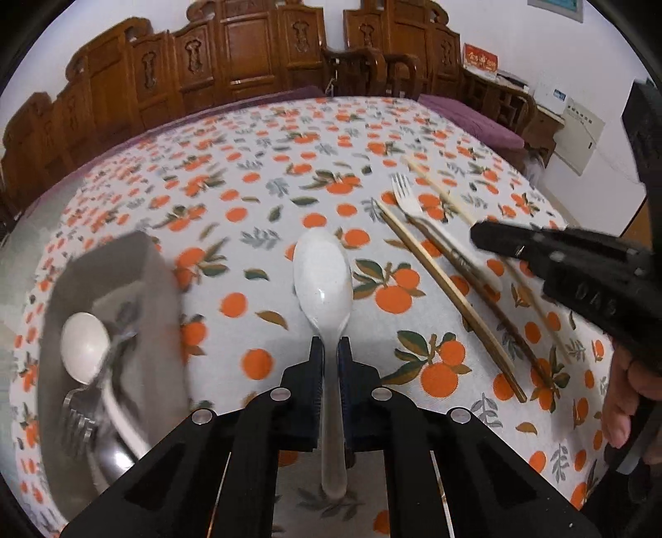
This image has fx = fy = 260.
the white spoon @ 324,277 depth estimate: 15 centimetres
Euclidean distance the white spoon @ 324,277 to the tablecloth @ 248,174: 20 centimetres
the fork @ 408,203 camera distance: 25 centimetres
